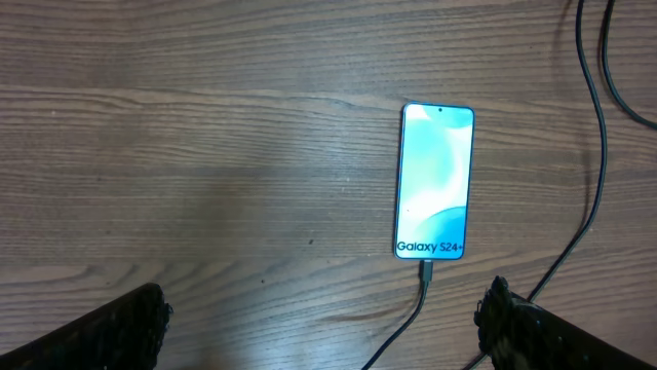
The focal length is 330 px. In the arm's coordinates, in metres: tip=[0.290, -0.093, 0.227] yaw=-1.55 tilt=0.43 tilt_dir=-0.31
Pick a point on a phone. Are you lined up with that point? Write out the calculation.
Phone: at (435, 181)
Spot straight below the gripper: (293, 208)
Offset right in the picture ≈ 0.144 m
Offset up in the picture ≈ 0.027 m
Picture right, in the arm's axes = (cos(yaw), sin(yaw)) = (cos(-1.55), sin(-1.55)) = (0.021, -1.000)
Picture up, in the arm's axes = (-sin(yaw), cos(yaw)) = (1.000, 0.021)
Move = offset right × picture right + offset up × picture up = 0.144 × (0.021, -1.000) + 0.027 × (1.000, 0.021) = (0.030, -0.143) m
Goal = tip + move = (0.290, -0.093) + (0.030, -0.143) = (0.320, -0.236) m
Distance to move = √(0.030² + (-0.143)²) = 0.146 m
Lined up (within 0.02 m)? 0.146 ≥ 0.02, so no
